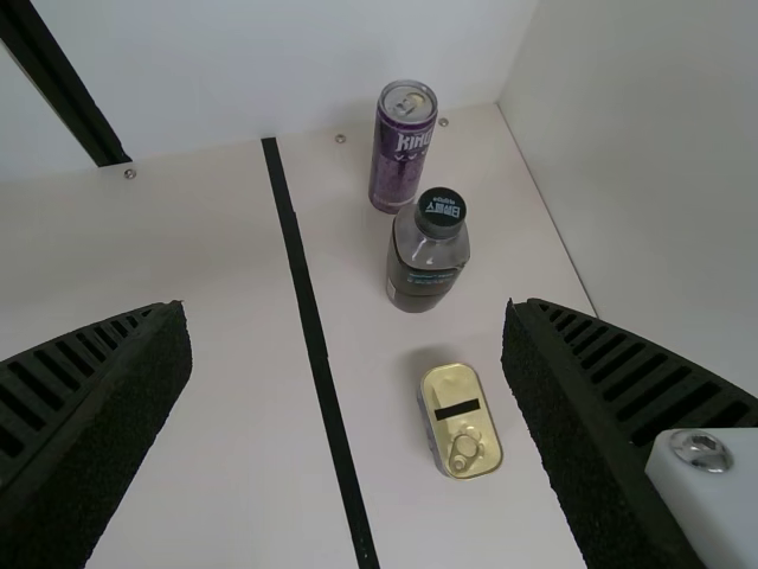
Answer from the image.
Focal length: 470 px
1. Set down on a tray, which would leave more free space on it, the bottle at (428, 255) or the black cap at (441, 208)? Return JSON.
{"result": "the black cap"}
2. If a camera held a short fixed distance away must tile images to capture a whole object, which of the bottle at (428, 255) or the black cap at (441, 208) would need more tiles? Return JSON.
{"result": "the bottle"}
